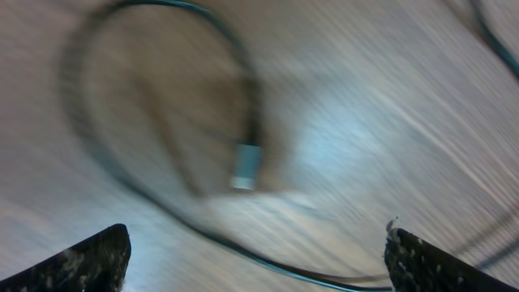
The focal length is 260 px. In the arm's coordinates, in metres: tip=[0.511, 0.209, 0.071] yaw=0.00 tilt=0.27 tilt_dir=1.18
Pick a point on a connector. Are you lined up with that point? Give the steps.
Connector: at (249, 151)
Spot straight below the gripper: (246, 175)
Gap right in the picture ≈ 0.002 m
Gap up in the picture ≈ 0.016 m
Picture right, in the arm's axes = (cos(yaw), sin(yaw)) = (cos(0.00), sin(0.00)) = (1.000, 0.000)
Picture up, in the arm's axes = (-sin(yaw), cos(yaw)) = (0.000, 1.000)
Move = gap right * picture right + gap up * picture up = 0.002 * (1.000, 0.000) + 0.016 * (0.000, 1.000) = (0.002, 0.016) m
Goal = tip + move = (0.511, 0.209) + (0.002, 0.016) = (0.513, 0.225) m
Length of the move = sqrt(0.002^2 + 0.016^2) = 0.016 m
Lined up (within 0.02 m)? 0.016 < 0.02, so yes
